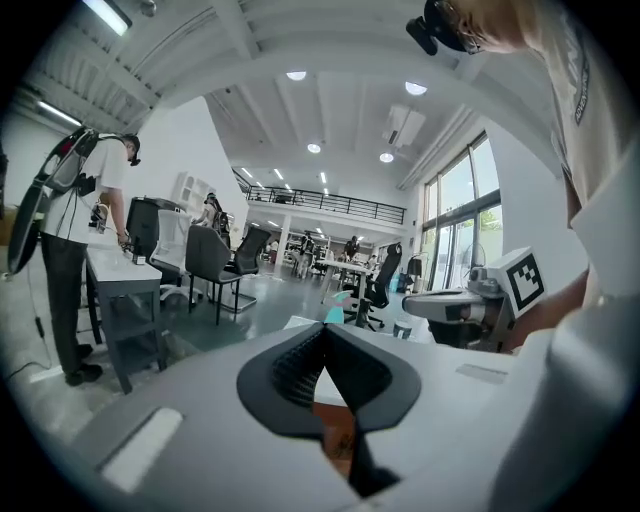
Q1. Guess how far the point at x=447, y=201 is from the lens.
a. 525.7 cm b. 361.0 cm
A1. b

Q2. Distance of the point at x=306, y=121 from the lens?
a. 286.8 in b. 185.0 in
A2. b

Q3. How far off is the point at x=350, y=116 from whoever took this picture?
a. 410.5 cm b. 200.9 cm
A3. a

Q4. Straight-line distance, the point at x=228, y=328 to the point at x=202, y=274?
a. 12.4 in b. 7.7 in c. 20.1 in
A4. c

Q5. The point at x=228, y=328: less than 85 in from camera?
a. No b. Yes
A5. b

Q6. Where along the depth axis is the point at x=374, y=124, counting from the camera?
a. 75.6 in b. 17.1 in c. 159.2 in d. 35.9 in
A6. c

